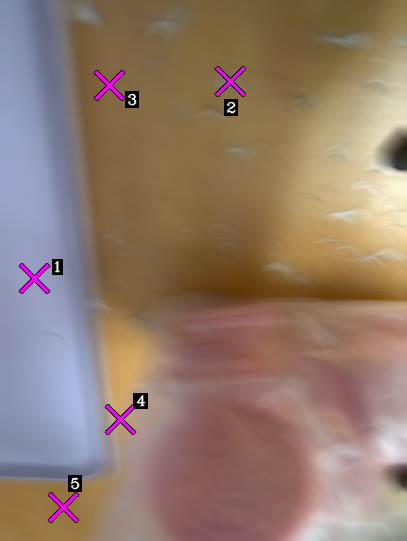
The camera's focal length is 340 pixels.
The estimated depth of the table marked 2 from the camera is 12.9 centimetres.
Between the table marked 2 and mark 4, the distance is 21.6 centimetres.
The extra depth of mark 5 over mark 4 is 8.8 centimetres.
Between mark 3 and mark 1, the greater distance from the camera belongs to mark 1.
